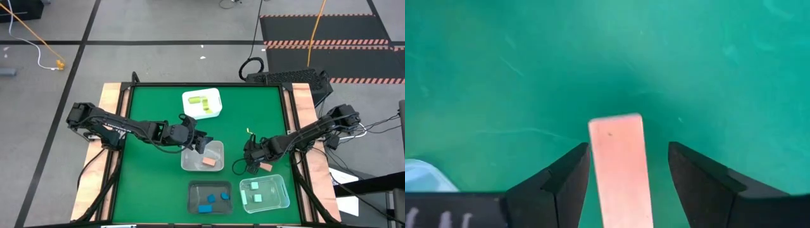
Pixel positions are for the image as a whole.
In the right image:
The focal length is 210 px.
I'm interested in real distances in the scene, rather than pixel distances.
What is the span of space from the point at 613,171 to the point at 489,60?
0.098 meters

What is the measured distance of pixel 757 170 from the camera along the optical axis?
0.118m

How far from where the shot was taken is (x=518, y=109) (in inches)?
4.90

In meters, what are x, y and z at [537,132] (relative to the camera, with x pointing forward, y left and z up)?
(0.125, 0.044, -0.011)

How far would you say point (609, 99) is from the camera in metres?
0.119

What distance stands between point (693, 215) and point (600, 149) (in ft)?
0.163

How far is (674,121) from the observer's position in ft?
0.386

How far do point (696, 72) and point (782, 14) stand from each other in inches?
2.01

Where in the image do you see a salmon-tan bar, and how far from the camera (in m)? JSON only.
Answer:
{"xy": [620, 171], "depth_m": 0.107}

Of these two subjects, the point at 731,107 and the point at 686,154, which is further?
the point at 731,107

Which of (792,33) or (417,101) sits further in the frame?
(417,101)

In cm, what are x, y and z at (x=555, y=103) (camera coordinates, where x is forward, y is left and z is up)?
(12.2, 3.2, 0.7)

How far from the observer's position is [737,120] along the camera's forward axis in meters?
0.115

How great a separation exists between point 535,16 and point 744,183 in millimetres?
126

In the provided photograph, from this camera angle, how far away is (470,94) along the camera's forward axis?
0.126m

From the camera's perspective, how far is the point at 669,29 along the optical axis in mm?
112

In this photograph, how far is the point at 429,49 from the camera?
124 mm
